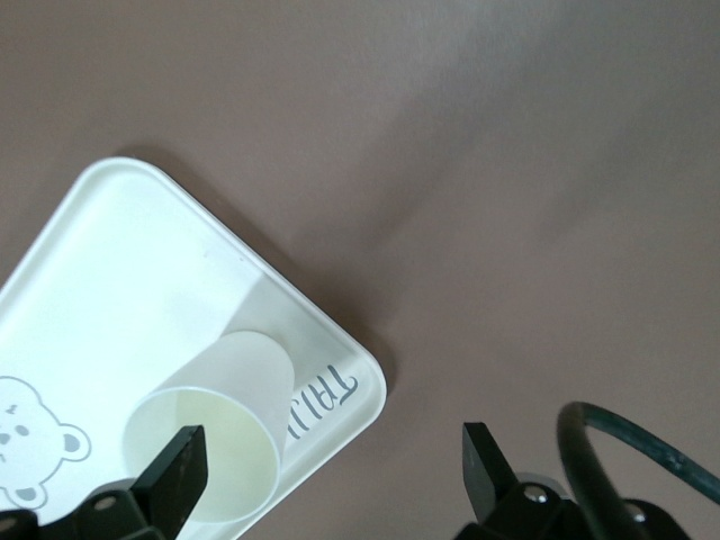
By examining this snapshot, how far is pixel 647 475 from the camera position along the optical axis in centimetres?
28.7

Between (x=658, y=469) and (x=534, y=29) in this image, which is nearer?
(x=534, y=29)

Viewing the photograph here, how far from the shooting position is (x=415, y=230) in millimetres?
248

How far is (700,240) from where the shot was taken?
0.788 ft

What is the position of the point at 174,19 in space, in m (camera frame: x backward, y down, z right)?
(-0.222, -0.130, -0.097)

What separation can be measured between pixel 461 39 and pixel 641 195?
12.8 cm

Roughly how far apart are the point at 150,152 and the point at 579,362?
0.926 ft

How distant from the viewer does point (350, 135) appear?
234 millimetres

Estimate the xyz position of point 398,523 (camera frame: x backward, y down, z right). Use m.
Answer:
(-0.311, 0.182, 0.026)

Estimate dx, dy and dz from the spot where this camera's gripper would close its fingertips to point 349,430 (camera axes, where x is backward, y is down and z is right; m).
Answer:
(-0.115, 0.042, 0.002)

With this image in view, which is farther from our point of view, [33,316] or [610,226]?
[33,316]

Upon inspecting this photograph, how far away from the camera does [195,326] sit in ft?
0.889

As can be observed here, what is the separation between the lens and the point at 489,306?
25.9cm

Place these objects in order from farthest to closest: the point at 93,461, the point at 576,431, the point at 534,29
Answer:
the point at 93,461 > the point at 534,29 > the point at 576,431

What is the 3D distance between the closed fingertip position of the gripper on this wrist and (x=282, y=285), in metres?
0.109

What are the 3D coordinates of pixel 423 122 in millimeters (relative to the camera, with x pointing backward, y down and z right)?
(-230, -79, 32)

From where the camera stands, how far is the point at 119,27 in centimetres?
22.5

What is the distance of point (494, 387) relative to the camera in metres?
0.274

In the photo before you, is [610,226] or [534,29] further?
[610,226]

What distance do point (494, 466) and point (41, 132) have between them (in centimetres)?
28.3

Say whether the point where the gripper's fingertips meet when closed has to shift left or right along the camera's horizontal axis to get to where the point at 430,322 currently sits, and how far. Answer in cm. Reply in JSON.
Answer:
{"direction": "right", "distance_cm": 5.2}

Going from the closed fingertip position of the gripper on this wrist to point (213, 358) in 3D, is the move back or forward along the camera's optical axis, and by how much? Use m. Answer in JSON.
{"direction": "forward", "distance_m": 0.064}

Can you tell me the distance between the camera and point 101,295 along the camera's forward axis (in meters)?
0.268

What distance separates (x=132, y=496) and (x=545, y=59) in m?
0.248

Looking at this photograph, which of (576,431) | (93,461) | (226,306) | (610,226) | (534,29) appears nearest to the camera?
(576,431)

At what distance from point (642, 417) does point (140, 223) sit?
1.091 ft

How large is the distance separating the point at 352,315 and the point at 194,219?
0.355 ft
